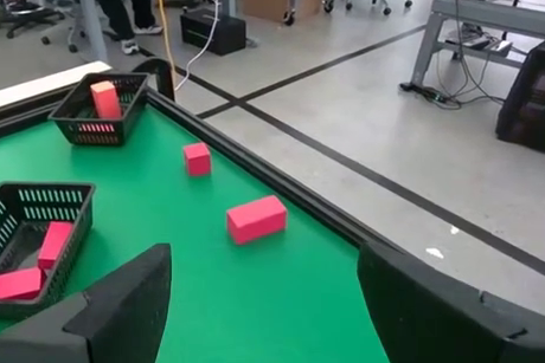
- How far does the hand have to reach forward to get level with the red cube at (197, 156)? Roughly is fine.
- 39cm
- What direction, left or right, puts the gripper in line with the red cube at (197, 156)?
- left
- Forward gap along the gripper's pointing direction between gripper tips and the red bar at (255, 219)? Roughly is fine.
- 28cm
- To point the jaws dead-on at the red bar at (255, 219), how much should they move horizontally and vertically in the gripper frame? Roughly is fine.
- 2cm right, 12cm down
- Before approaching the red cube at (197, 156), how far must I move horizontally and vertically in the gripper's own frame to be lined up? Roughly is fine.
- 5cm left, 8cm down
